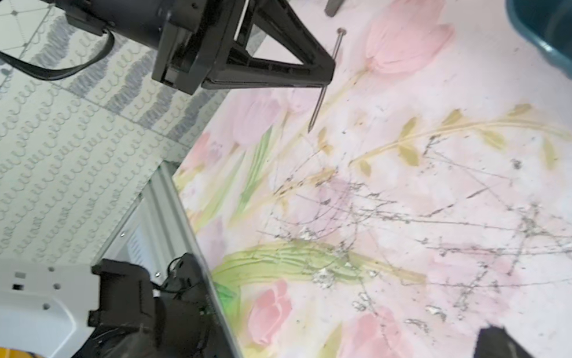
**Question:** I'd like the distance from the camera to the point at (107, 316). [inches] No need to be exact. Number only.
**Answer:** 15

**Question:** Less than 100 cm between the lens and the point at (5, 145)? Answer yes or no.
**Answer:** yes

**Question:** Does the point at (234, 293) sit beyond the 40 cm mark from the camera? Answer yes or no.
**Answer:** yes

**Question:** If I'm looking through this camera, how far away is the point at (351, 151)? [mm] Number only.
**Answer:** 428

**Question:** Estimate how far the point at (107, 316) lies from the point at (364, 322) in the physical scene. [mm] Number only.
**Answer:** 239

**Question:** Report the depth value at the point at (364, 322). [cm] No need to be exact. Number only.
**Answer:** 36

